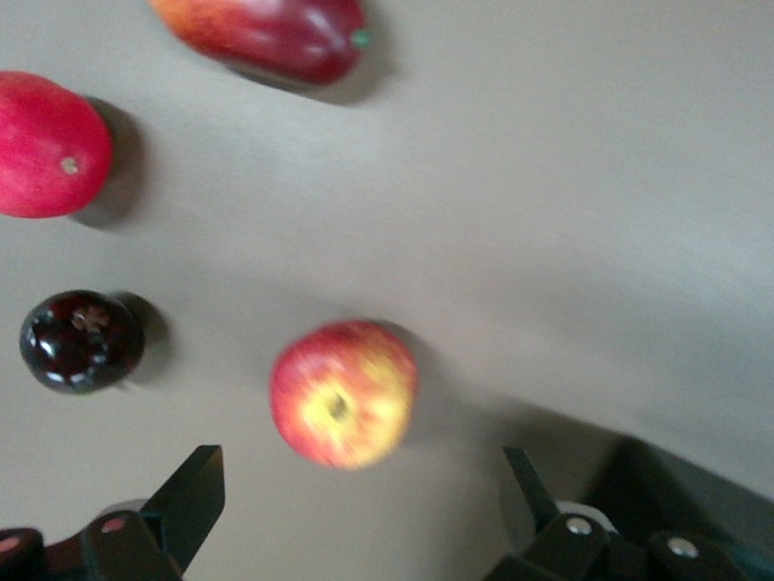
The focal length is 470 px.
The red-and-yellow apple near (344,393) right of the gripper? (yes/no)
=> no
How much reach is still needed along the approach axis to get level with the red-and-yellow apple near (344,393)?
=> 53 mm
